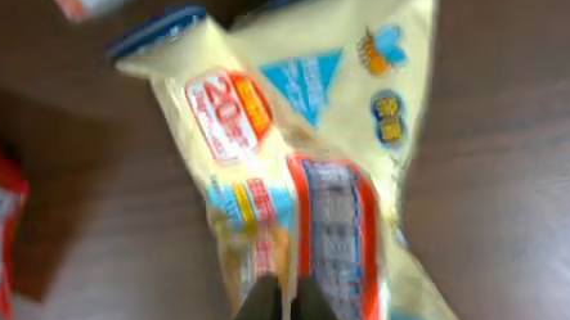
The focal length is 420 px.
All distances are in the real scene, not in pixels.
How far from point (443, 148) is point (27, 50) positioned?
226mm

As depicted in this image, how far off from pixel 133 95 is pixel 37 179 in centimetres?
8.2

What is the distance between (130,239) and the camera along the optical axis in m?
0.247

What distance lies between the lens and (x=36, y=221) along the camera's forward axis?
0.253 metres

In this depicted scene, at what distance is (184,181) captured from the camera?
231 millimetres

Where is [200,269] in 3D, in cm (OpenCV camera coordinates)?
(-4.9, 6.3, 24.5)

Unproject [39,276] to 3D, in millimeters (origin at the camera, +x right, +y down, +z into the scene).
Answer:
(-155, 74, 265)

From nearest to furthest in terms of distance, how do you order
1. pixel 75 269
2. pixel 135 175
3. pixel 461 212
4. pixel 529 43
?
pixel 529 43, pixel 461 212, pixel 135 175, pixel 75 269

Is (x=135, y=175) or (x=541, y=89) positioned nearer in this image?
(x=541, y=89)

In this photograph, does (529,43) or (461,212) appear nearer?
(529,43)

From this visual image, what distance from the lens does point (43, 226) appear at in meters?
0.254

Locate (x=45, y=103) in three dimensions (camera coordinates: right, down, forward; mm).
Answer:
(-134, -32, 231)

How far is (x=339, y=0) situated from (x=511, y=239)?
147mm

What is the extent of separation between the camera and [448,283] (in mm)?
224

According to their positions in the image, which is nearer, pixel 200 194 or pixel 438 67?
pixel 438 67

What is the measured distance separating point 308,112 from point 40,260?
19.6 centimetres

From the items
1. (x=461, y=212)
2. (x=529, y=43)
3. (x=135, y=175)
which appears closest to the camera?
(x=529, y=43)

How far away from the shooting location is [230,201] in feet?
0.735

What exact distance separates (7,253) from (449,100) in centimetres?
24.6

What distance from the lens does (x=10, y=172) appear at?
221 mm

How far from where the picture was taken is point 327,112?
0.191 meters

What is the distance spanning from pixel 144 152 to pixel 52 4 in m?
0.091

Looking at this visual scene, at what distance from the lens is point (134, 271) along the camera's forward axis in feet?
0.830
